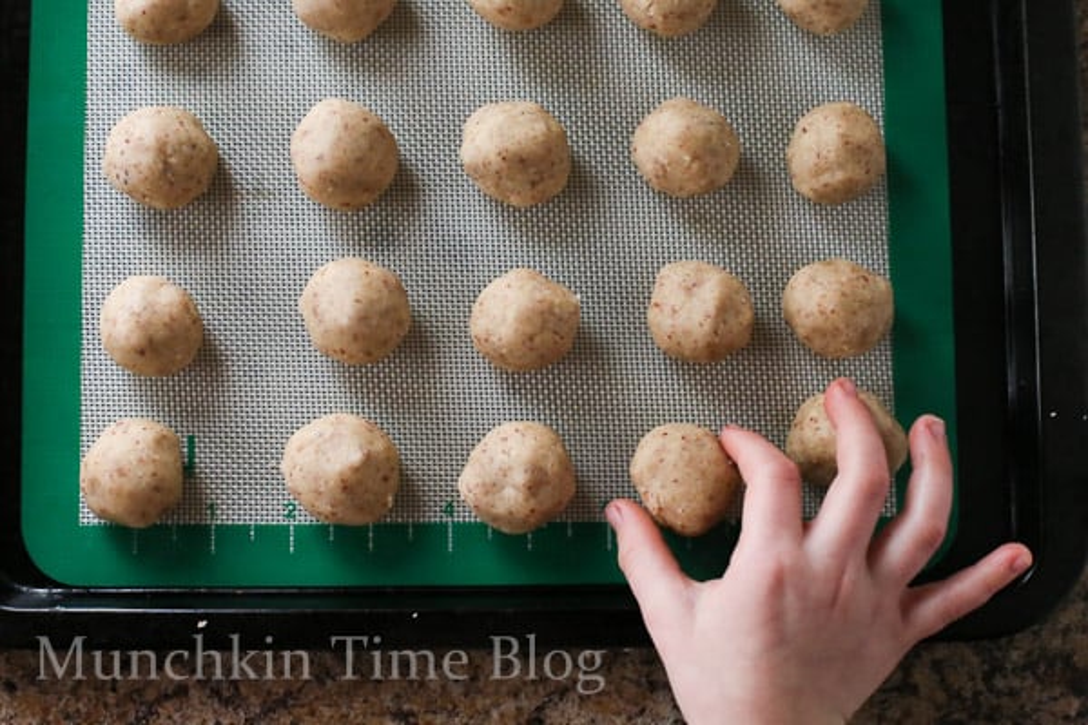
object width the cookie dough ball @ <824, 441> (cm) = 3.8
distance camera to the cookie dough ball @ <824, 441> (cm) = 50.6
